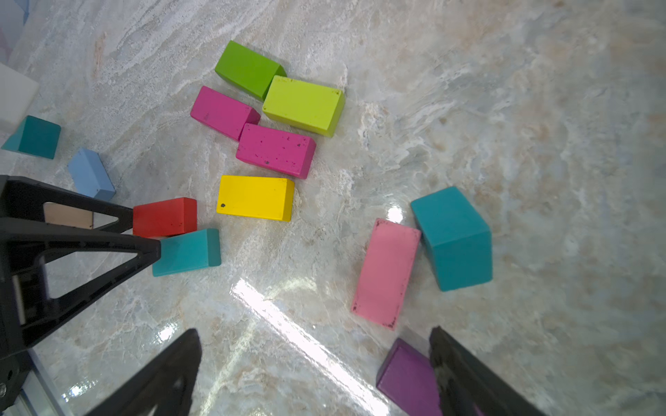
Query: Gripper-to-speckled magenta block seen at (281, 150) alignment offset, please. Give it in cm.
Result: 3 cm to the left and 4 cm up.
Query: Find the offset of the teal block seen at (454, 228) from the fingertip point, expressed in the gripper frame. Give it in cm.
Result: 8 cm to the right, 2 cm up and 5 cm forward.
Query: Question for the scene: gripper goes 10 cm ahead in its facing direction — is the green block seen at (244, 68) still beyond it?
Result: Yes.
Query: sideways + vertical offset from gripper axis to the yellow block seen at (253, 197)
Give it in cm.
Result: 5 cm to the left and 1 cm up.
